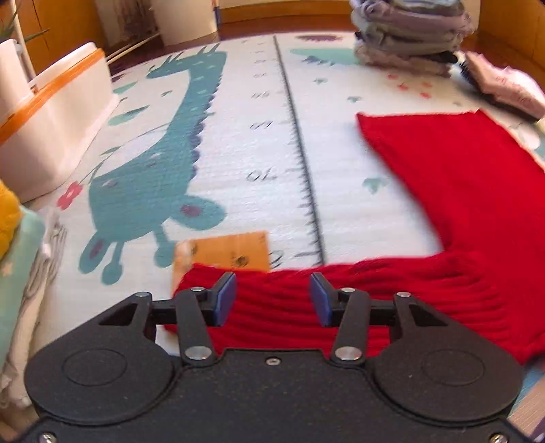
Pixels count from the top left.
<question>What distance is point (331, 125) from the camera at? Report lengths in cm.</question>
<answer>Maybe 31.2 cm.</answer>
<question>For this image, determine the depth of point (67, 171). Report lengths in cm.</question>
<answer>Approximately 33.0 cm.</answer>
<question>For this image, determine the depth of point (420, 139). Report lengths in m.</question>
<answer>Roughly 0.267 m.</answer>
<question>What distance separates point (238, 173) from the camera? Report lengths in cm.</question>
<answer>Close to 27.3 cm.</answer>
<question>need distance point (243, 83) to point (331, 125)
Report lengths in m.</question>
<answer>Looks like 0.219 m.</answer>
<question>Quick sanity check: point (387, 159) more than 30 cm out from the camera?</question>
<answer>No.</answer>
